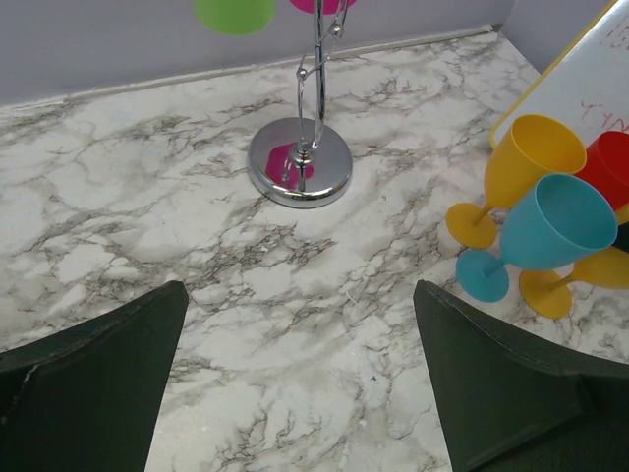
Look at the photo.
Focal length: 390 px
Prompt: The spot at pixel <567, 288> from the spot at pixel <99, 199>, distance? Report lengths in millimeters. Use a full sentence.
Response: The vector from the spot at pixel <567, 288> to the spot at pixel <99, 199> has a length of 617 millimeters.

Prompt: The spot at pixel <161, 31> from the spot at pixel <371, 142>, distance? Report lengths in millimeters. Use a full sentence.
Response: The vector from the spot at pixel <161, 31> to the spot at pixel <371, 142> has a length of 332 millimeters.

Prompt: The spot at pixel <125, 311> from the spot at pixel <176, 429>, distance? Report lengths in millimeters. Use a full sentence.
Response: The vector from the spot at pixel <125, 311> to the spot at pixel <176, 429> has a length of 314 millimeters.

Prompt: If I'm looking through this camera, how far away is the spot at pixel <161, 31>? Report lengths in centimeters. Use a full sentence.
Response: From where the picture was taken, the spot at pixel <161, 31> is about 52.6 centimeters away.

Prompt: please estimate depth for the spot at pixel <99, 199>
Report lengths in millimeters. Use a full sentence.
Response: In this image, the depth of the spot at pixel <99, 199> is roughly 466 millimeters.

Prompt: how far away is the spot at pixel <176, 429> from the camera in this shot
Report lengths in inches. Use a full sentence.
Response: The spot at pixel <176, 429> sits 14.4 inches from the camera.

